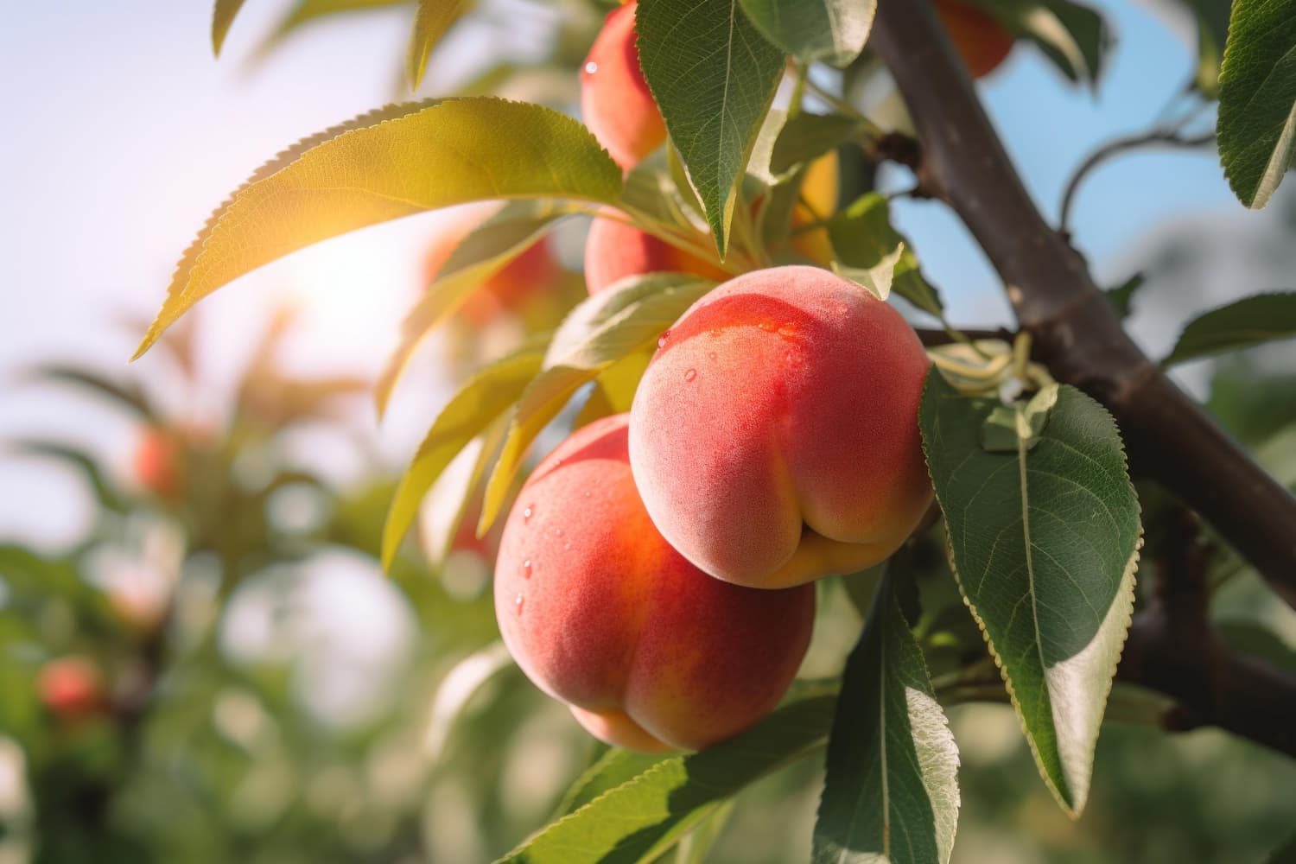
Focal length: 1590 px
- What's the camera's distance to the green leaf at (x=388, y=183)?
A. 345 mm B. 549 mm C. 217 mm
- A
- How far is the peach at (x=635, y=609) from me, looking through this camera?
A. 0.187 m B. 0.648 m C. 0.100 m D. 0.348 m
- D
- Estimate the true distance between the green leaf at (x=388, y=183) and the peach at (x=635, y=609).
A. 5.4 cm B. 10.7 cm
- B
